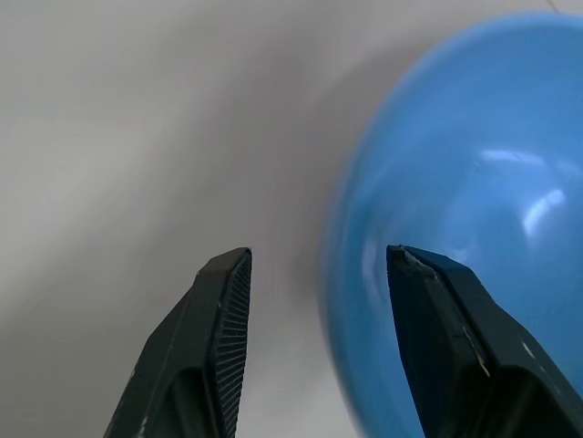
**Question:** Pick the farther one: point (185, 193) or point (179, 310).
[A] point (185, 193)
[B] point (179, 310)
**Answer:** [A]

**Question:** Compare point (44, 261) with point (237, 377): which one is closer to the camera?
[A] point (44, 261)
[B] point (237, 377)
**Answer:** [B]

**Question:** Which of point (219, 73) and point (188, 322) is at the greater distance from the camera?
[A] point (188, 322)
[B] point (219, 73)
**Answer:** [B]

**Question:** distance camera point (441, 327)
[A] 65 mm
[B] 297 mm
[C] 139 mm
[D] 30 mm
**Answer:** [A]

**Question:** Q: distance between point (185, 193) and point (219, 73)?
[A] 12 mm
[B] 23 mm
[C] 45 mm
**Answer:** [C]

